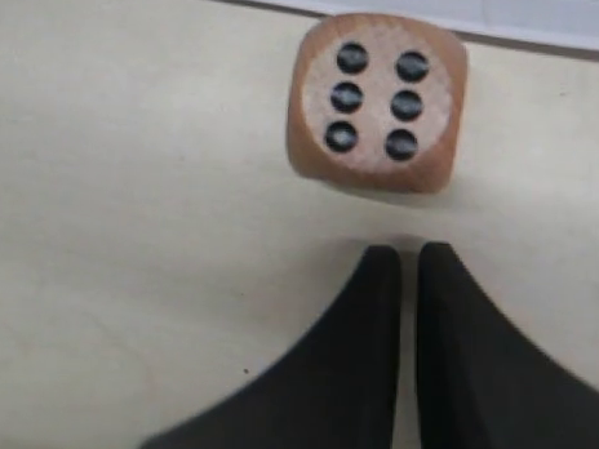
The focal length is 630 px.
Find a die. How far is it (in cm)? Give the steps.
Location: (380, 79)
Edges: (366, 187), (386, 14)
Span in pixels = sqrt((386 - 366)^2 + (187 - 14)^2) = 174 px
Actual span ≈ 3.0 cm
Depth = focal length * actual span / span in pixels = 630 * 3.0 / 174 = 10.9 cm
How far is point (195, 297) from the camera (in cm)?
13.0
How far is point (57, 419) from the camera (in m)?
0.13
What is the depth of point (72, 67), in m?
0.13
